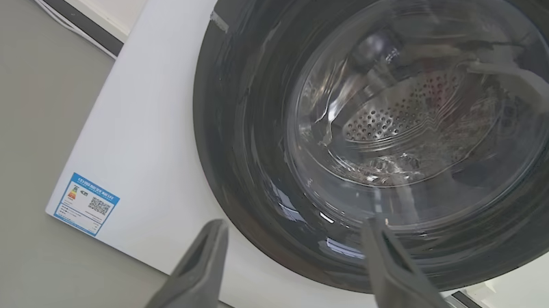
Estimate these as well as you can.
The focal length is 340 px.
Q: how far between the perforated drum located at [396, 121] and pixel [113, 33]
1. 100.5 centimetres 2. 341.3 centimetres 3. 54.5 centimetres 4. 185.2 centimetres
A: 1. 100.5 centimetres
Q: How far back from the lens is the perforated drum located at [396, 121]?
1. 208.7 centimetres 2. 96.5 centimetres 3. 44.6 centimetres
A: 3. 44.6 centimetres
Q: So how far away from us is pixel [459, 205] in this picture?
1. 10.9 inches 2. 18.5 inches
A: 2. 18.5 inches
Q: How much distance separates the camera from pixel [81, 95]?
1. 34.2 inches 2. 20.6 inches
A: 1. 34.2 inches
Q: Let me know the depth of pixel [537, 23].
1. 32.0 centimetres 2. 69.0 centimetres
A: 1. 32.0 centimetres
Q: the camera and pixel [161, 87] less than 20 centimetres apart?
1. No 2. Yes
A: 1. No
